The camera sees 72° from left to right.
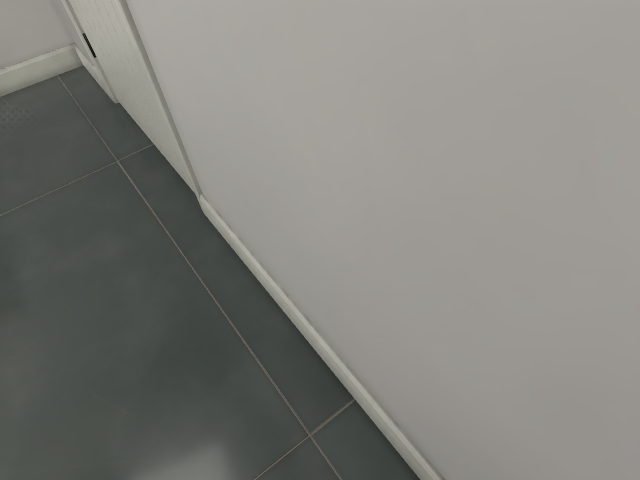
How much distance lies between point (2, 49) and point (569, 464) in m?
2.389

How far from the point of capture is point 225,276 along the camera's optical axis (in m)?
1.238

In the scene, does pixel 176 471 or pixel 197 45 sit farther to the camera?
pixel 176 471

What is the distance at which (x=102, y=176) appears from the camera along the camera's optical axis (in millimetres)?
1561

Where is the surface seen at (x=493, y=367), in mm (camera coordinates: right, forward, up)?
(177, 451, -130)

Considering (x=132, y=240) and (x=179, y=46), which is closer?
(x=179, y=46)

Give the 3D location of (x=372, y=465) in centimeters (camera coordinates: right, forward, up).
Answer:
(10.7, 90.4, -46.1)

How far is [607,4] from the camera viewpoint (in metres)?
0.202

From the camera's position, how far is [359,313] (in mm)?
708

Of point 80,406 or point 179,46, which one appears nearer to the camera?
point 179,46

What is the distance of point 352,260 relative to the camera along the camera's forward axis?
61.6 centimetres

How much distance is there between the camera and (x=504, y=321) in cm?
39.4

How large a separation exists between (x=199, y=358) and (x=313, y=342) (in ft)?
0.943

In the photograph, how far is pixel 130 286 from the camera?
4.076 feet

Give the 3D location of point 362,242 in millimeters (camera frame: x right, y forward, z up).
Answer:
(54, 557, -3)

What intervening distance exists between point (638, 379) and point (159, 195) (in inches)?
55.63

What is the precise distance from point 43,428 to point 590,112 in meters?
1.199

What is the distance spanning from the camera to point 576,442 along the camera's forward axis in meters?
0.399

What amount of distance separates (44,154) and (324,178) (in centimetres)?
154.9

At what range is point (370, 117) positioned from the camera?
0.402 metres

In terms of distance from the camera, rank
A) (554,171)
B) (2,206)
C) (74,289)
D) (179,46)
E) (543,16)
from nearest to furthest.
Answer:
(543,16)
(554,171)
(179,46)
(74,289)
(2,206)

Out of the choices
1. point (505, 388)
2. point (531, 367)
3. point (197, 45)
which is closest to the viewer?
point (531, 367)

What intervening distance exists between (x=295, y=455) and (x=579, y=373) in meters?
0.722
